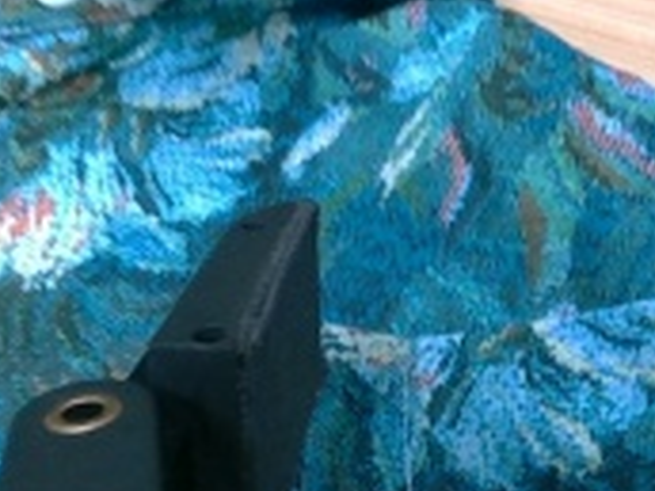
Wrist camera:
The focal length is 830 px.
Comparing the spot at (253, 127) and the spot at (584, 58), the smaller distance from the camera belongs to the spot at (584, 58).
From where the picture was taken, the spot at (112, 97) is about 16.9 centimetres away.
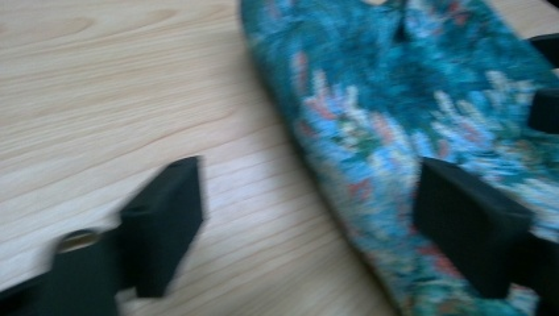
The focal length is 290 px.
Comparing the spot at (88, 244) and the spot at (178, 32), the smaller distance from the camera belongs to the spot at (88, 244).
From where the picture was taken, the spot at (410, 296) is about 10.8 centimetres away.
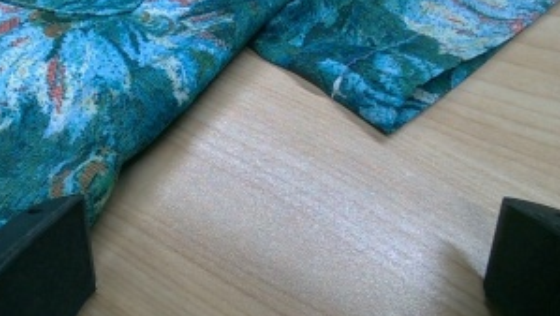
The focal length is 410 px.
Comparing the spot at (212, 204) and the spot at (368, 42), the smaller distance from the camera belongs to the spot at (212, 204).
From where the picture was taken, the spot at (88, 172) is about 9.6 centimetres away.
